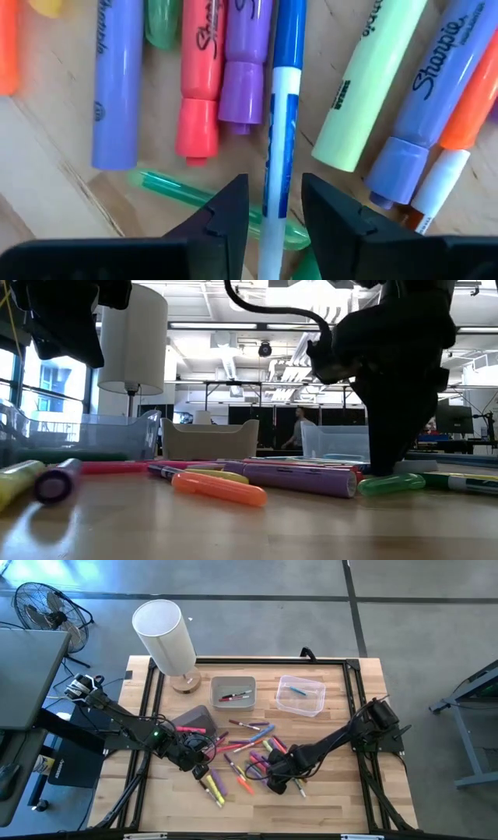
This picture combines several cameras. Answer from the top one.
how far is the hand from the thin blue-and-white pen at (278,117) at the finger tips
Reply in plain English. Measured from the fingertips, the thin blue-and-white pen at (278,117) is 3.1cm away.
